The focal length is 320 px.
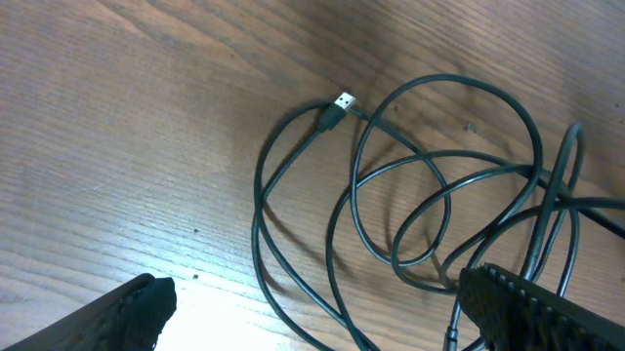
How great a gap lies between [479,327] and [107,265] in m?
0.215

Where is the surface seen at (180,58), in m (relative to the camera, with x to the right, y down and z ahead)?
(-0.091, -0.080, 0.214)

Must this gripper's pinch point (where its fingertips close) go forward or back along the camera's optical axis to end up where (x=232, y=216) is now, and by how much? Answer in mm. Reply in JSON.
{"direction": "forward", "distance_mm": 128}

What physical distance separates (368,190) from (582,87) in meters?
0.241

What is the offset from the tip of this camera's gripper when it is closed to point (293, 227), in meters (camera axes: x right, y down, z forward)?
(-0.015, 0.004, 0.139)

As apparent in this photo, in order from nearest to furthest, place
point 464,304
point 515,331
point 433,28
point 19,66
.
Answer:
point 515,331 → point 464,304 → point 19,66 → point 433,28

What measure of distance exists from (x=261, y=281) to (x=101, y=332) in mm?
162

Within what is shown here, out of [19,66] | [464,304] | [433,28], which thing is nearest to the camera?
[464,304]

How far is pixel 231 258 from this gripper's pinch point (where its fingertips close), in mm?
142

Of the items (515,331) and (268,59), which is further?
(268,59)

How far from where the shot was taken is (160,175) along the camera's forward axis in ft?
0.694

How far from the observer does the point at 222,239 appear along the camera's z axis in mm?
221

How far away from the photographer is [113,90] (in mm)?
204

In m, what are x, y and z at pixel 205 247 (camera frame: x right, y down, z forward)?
(-0.076, 0.049, 0.219)

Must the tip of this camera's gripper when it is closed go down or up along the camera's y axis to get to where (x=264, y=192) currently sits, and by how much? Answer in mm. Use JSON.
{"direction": "up", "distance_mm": 22}

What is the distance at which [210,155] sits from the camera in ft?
0.719

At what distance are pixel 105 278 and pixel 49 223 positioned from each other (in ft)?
0.158

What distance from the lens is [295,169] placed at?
0.234 metres

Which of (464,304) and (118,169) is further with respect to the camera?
(118,169)

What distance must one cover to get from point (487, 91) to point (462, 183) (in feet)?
0.295

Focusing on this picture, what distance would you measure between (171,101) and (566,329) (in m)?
0.225

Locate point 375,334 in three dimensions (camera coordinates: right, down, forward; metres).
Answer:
(0.048, 0.126, 0.250)

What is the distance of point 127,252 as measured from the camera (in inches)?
8.13

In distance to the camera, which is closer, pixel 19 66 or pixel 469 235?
pixel 19 66

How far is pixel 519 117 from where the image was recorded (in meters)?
0.283

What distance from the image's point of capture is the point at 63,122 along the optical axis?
19.7 cm

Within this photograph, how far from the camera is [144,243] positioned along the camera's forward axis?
0.686 feet
